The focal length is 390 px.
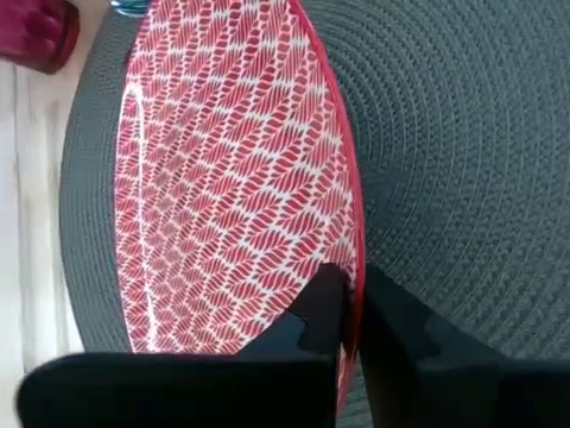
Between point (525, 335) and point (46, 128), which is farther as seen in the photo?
point (46, 128)

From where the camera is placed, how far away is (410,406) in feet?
0.192

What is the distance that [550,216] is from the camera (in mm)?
143

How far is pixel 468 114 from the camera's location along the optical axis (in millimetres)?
159

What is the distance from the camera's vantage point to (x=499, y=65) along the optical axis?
0.517ft

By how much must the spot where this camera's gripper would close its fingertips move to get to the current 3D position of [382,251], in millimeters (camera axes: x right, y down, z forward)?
(27, -3, 63)

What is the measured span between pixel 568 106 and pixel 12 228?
0.423 metres

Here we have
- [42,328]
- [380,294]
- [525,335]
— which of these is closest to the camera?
[380,294]

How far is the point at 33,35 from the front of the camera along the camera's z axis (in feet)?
0.982

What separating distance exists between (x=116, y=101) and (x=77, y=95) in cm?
5.7

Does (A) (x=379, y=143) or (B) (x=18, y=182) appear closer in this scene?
(A) (x=379, y=143)

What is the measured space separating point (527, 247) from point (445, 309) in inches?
1.61

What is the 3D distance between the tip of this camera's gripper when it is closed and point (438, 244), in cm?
7.1

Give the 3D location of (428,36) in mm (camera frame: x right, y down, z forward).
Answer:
(67, -82, 174)

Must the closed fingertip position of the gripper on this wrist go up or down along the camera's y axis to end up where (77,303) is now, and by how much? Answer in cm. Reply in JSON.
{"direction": "down", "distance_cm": 4.8}

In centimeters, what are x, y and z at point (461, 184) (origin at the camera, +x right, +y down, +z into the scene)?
(7.4, -1.2, 15.7)

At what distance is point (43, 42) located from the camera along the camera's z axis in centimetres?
30.6

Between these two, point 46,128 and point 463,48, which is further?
point 46,128

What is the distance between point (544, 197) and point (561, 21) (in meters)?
0.073

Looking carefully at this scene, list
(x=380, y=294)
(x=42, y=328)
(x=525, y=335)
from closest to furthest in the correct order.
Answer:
1. (x=380, y=294)
2. (x=525, y=335)
3. (x=42, y=328)

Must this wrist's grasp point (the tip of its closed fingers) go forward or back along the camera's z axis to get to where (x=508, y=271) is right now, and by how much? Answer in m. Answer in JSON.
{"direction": "forward", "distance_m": 0.039}

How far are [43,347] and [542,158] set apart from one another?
1.193 feet

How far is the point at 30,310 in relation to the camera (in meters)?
0.333

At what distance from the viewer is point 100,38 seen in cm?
31.2

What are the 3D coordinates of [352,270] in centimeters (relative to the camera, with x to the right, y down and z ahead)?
(1.7, 1.4, 9.6)

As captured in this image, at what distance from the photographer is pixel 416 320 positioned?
0.231 ft

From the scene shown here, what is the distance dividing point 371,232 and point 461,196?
0.139 feet
